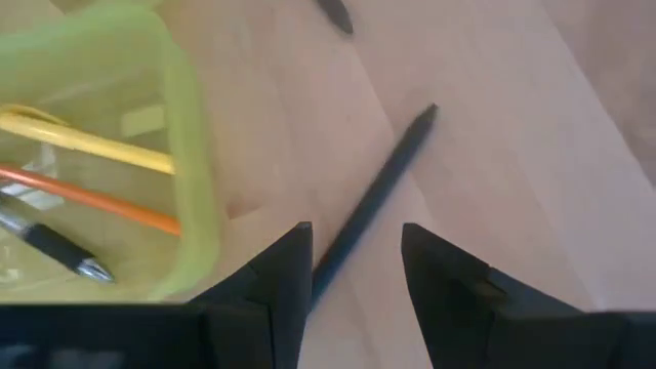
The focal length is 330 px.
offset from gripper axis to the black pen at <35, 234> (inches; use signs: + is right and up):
-6.4, -1.1
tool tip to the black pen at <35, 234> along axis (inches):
2.2
